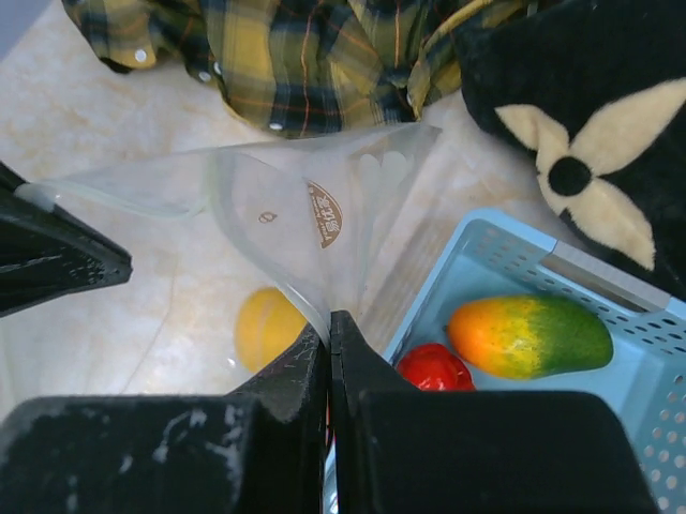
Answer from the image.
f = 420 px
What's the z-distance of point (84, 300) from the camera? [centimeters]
40 cm or so.

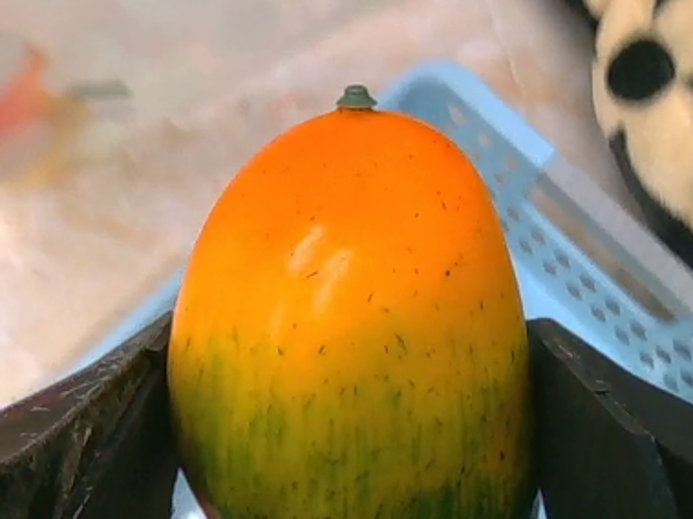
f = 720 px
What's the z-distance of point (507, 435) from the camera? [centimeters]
11 cm or so.

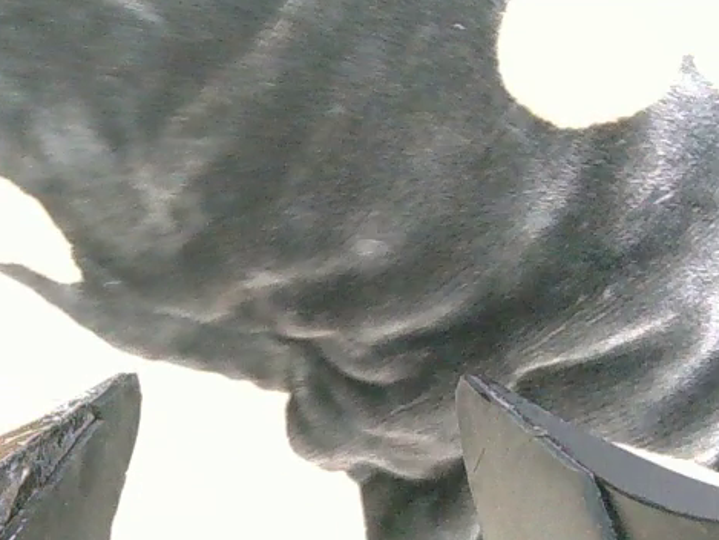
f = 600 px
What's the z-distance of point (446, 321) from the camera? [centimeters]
17 cm or so.

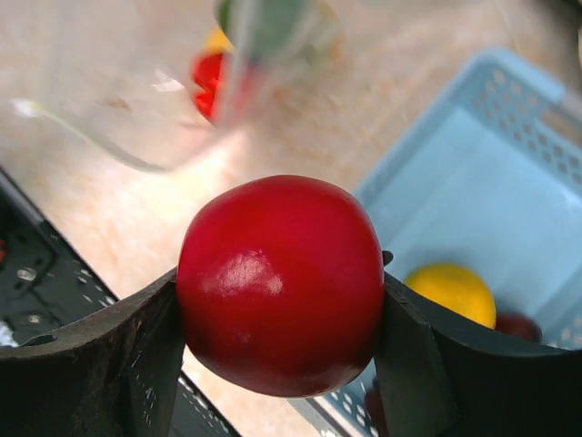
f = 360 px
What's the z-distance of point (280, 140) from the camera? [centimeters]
36 cm or so.

